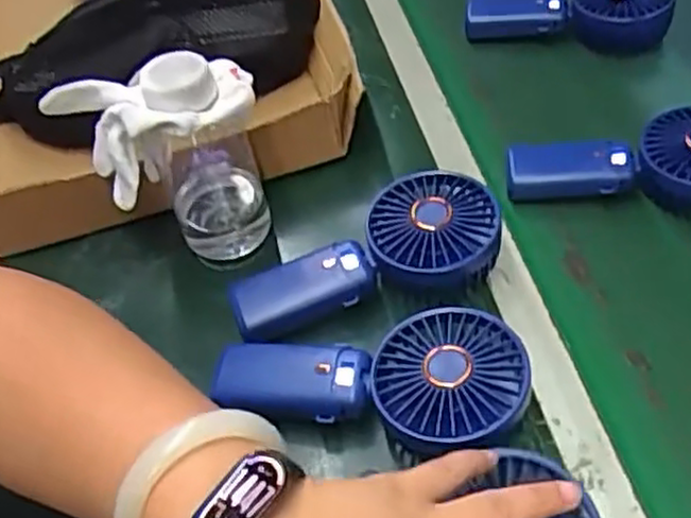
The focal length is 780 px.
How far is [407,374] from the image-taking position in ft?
1.421

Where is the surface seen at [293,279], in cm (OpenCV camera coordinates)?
(-3.4, 1.4, 51.1)

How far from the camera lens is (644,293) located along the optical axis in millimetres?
534

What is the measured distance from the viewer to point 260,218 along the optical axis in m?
0.586

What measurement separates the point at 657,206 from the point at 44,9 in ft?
2.288

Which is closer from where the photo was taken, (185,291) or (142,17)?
(185,291)

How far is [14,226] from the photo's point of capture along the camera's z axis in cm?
56.5

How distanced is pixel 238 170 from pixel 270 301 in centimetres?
11.3

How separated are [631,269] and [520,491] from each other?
0.844 ft

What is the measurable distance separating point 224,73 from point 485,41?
1.056 feet

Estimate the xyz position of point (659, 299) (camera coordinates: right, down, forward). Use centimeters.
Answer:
(21.7, 2.8, 52.8)

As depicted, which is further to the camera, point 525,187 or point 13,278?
point 525,187

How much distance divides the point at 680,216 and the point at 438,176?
7.19 inches

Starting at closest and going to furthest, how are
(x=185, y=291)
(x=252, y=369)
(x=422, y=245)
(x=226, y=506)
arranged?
(x=226, y=506)
(x=252, y=369)
(x=422, y=245)
(x=185, y=291)

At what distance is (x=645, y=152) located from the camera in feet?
1.841

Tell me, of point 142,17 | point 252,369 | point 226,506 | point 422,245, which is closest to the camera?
point 226,506

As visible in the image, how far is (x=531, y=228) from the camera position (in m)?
0.571

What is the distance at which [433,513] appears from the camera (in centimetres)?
32.2

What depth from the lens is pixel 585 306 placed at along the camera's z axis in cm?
53.7

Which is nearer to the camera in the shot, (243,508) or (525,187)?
(243,508)

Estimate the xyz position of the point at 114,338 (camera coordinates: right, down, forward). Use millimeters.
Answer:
(-110, 38, 374)

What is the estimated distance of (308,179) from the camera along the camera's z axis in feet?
1.974

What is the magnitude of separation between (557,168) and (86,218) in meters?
0.346
